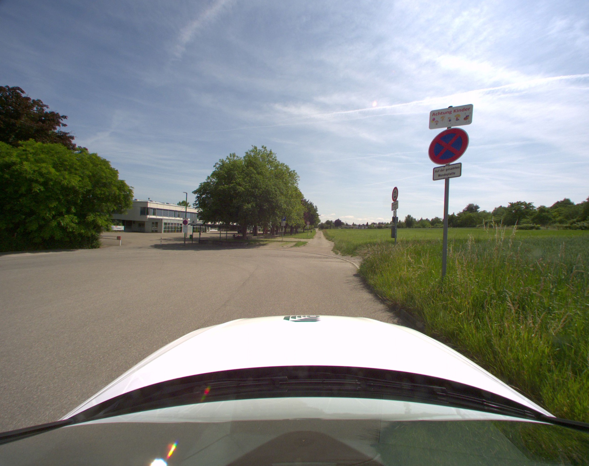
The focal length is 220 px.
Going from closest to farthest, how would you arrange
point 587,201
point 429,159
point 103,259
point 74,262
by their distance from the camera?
point 429,159 < point 74,262 < point 103,259 < point 587,201

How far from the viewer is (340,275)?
791 centimetres

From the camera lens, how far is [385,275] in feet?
17.5

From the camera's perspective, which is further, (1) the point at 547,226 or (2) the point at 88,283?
(1) the point at 547,226

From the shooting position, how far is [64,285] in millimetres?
6761

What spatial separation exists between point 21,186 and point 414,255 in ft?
85.0

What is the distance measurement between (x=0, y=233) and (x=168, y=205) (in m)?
49.6

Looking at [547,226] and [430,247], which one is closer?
[430,247]

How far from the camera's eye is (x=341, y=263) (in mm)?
11286

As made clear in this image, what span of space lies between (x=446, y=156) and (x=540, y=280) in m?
2.17

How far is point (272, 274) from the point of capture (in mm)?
8255

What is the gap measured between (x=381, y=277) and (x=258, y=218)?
23.1m

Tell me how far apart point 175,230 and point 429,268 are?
219 ft

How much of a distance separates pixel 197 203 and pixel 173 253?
10.0m

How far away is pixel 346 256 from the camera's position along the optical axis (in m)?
14.2

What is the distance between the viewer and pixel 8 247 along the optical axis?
1704 centimetres

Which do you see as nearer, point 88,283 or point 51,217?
point 88,283

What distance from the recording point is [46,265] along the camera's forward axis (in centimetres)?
1185

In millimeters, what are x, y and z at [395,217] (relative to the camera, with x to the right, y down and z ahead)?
(3935, -565, 8948)

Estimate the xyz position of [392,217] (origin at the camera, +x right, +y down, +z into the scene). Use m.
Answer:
(3.79, -0.56, 8.94)

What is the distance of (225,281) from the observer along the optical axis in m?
7.12

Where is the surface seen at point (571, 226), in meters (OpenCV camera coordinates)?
(64.96, -1.22, 52.50)

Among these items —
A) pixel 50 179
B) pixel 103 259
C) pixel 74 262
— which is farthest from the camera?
pixel 50 179
